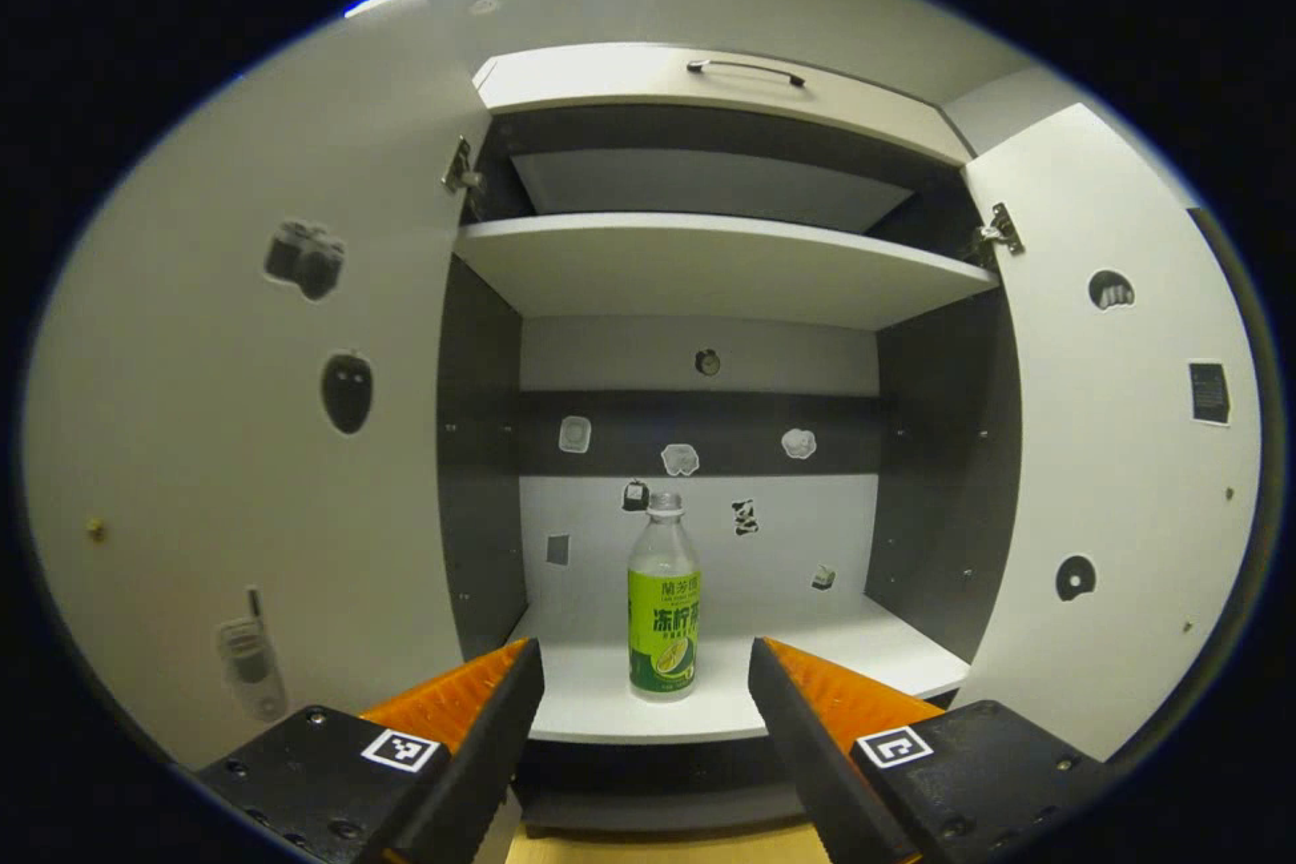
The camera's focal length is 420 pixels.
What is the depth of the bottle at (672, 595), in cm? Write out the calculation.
Real size ≈ 5.7 cm
Edge pixels: (628, 595), (700, 595)
Apparent size = 700 − 628 = 72 px
Distance = focal length × real size ÷ apparent size = 420 × 5.7 ÷ 72 = 33.2 cm
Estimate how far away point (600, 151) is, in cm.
33.4
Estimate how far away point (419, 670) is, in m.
0.201
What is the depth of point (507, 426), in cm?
46.7
